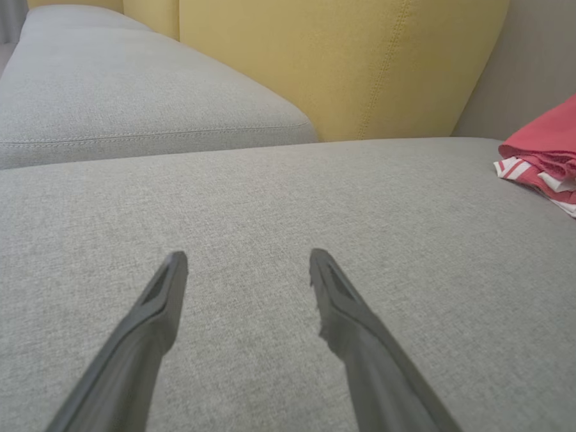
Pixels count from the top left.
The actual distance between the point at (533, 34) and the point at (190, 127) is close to 65.6cm.
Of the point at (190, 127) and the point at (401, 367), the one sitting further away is the point at (190, 127).
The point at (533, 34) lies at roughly 63.5cm from the camera.
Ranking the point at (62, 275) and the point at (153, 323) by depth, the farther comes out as the point at (62, 275).
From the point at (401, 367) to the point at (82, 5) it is 272.6cm.
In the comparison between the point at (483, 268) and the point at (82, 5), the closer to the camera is the point at (483, 268).
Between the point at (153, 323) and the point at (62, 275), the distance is 10.6cm.
